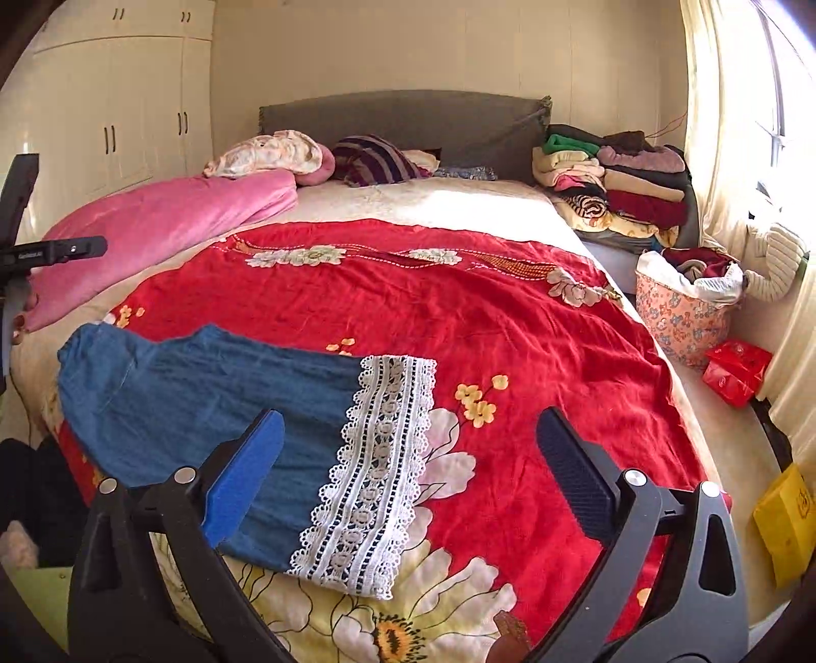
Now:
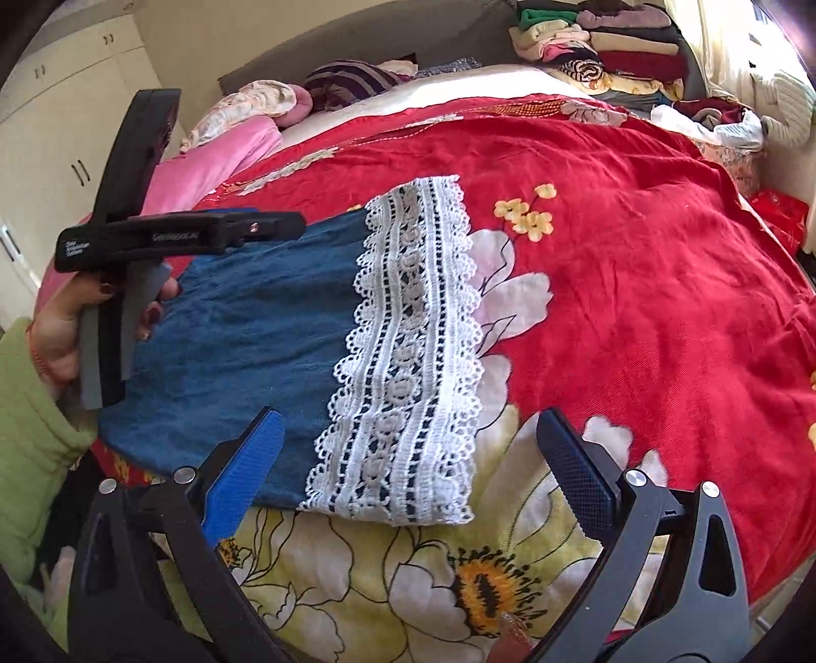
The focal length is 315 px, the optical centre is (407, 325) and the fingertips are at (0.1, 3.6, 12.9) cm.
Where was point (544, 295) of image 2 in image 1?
[469, 473]
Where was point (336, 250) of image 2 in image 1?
[332, 393]
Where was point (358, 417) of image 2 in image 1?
[332, 527]
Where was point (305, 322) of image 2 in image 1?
[301, 445]
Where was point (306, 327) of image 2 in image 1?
[301, 449]
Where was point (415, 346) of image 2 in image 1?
[376, 492]
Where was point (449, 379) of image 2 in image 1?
[392, 519]
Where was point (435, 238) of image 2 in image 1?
[405, 416]
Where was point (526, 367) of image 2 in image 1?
[442, 520]
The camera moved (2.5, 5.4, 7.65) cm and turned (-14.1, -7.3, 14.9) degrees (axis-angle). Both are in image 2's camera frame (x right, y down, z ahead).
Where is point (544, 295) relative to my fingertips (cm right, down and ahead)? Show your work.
Same point in image 1: (469, 473)
Lens distortion: too large to triangulate
Estimated depth ≈ 15.0 cm
Right of the camera ≈ 7.0 cm
Down from the camera ≈ -1.6 cm
Offset = (right, down, depth) - fingertips = (7.0, -1.6, 15.0) - (0.1, 3.6, 12.9) = (6.9, -5.2, 2.1) cm
Is that point where the fingertips would close? no
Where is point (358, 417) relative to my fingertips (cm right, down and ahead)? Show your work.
Same point in image 1: (332, 527)
Lens distortion: significant, but it mostly cancels in the depth
With the camera's turn undone = (332, 527) rotated by (14.1, 7.3, -14.9) degrees = (417, 435)
Disparity in x = 417 - 358 = 59 px
Pixels from centre = 417 - 407 = 10 px
Depth = (focal length * move right - pixels from centre * move ahead) / disparity = (315 * 2.5 - 10 * 7.65) / 59 = (787.5 - 76.5) / 59 = 711 / 59 = 12.1 cm
Right of the camera ≈ -1.9 cm
Down from the camera ≈ 3.7 cm
Offset = (right, down, depth) - fingertips = (-1.9, 3.7, 12.1) - (0.1, 3.6, 12.9) = (-2.0, 0.1, -0.8) cm
Is that point where the fingertips would close? maybe
